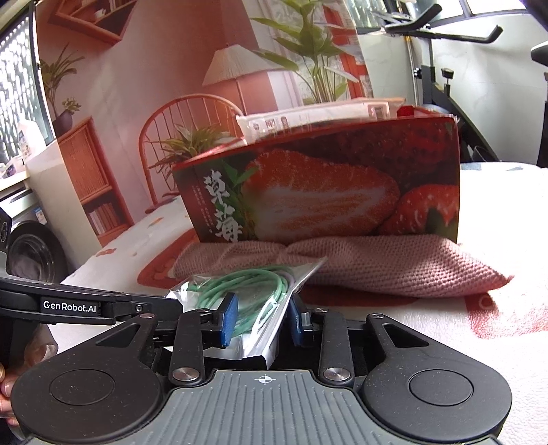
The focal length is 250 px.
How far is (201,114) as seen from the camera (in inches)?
31.51

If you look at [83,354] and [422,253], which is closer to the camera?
[83,354]

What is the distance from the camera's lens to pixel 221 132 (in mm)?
838

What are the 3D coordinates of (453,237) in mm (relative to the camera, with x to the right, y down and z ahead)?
(182, -2, 192)

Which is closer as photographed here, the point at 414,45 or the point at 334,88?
the point at 334,88

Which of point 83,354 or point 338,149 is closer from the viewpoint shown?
point 83,354

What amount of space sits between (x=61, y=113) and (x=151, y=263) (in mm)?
877

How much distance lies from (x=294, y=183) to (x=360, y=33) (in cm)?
144.4

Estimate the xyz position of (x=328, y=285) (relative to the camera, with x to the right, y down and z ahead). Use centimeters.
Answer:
(6.1, 4.2, 22.4)

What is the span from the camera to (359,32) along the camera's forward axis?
3.330ft

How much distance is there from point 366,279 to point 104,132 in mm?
986

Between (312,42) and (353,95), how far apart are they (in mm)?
253

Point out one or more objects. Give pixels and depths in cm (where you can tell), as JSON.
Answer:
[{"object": "folded pink knitted cloth", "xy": [377, 266], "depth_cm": 19.0}, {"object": "red strawberry box", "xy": [325, 191], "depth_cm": 22.8}, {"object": "bag", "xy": [246, 294]}]

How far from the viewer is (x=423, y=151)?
17.0 cm

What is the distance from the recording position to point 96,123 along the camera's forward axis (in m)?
0.743

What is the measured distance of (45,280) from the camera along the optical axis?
1046 millimetres

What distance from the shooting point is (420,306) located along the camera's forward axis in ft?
0.548

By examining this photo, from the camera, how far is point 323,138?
0.664 feet
